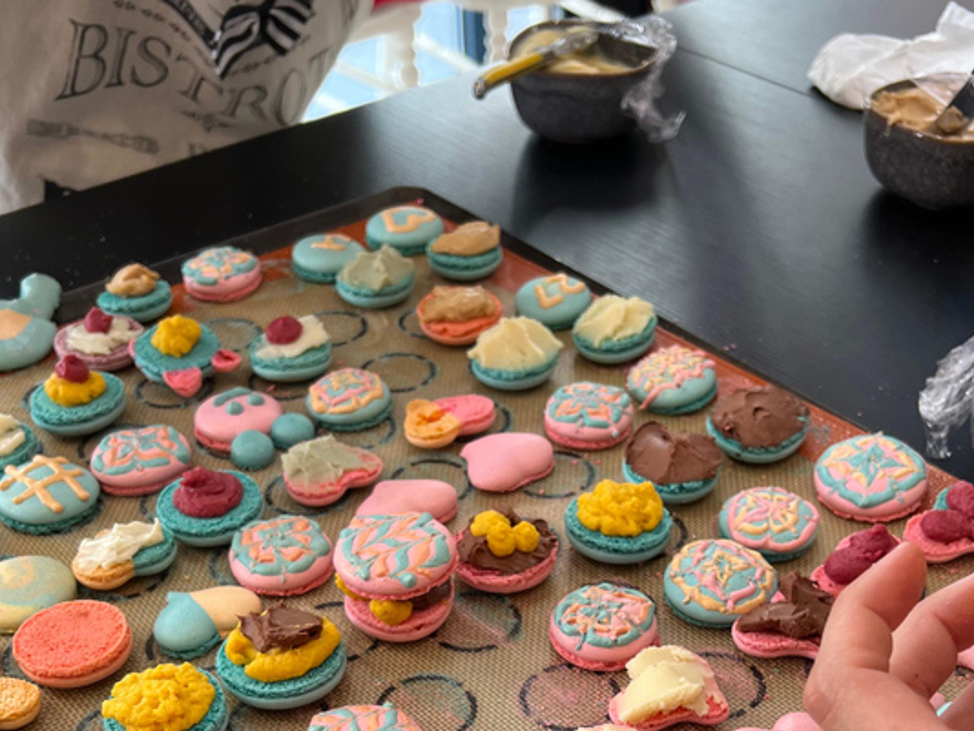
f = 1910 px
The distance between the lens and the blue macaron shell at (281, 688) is 74.8 cm.
